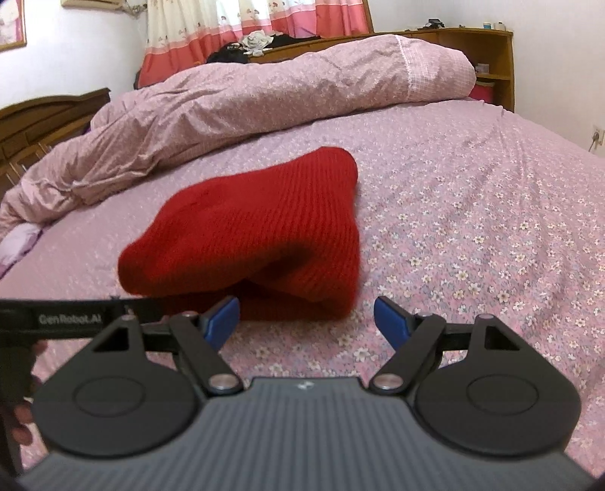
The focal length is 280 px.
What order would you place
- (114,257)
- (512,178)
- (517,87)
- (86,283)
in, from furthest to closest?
(517,87) → (114,257) → (86,283) → (512,178)

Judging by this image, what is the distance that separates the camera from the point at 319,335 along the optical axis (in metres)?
0.207

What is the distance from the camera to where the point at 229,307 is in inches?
4.56

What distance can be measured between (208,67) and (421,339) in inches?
52.18

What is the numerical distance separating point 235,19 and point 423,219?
115.43 inches

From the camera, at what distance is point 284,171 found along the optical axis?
303 millimetres

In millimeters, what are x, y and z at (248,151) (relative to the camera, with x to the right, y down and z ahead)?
(-139, -197, 659)

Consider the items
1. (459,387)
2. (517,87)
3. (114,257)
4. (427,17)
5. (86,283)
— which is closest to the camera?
(459,387)

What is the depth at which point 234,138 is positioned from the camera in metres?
0.732

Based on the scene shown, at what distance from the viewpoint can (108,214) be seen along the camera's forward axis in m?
0.590

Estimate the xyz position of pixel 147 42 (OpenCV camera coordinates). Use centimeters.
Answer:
(-157.2, -188.6, 198.2)

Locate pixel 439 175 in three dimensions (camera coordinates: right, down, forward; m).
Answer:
(0.189, -0.079, 0.357)

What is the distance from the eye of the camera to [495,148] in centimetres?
38.7

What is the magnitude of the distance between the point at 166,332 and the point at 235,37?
9.814 ft

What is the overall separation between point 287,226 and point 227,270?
51mm

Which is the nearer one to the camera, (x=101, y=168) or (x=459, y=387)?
(x=459, y=387)

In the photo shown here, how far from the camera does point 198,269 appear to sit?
0.604 feet

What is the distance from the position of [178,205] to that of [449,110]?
69.9cm

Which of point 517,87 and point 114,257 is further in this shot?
point 517,87

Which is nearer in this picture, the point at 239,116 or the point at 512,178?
the point at 512,178

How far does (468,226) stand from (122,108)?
4.702 feet

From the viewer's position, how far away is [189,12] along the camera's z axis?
1933mm

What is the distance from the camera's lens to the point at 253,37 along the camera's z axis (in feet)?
6.956
